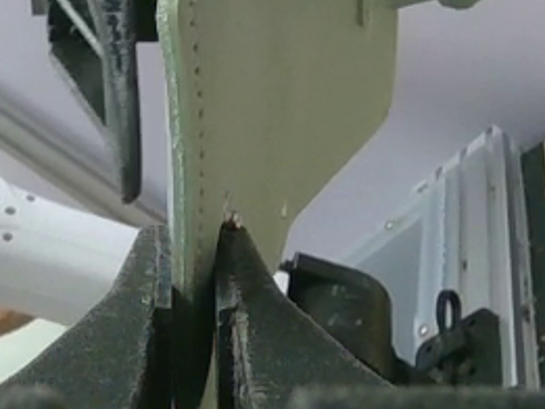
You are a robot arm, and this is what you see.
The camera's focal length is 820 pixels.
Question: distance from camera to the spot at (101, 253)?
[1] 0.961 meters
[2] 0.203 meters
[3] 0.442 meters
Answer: [3] 0.442 meters

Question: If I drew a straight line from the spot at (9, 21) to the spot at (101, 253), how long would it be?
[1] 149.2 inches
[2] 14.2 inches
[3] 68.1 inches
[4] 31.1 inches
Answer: [2] 14.2 inches

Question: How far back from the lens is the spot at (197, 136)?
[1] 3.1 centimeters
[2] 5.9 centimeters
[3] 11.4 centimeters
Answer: [3] 11.4 centimeters

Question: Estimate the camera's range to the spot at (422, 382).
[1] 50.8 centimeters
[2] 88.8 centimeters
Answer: [1] 50.8 centimeters

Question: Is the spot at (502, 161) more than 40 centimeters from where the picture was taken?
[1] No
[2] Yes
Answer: [2] Yes

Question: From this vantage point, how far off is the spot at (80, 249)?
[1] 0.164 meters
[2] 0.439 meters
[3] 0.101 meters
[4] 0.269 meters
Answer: [2] 0.439 meters

